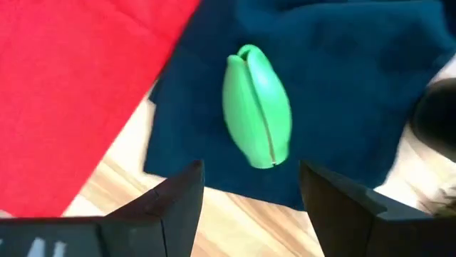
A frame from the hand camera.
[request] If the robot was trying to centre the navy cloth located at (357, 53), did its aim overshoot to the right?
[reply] no
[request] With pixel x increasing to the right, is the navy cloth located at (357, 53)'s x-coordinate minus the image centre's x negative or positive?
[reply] positive
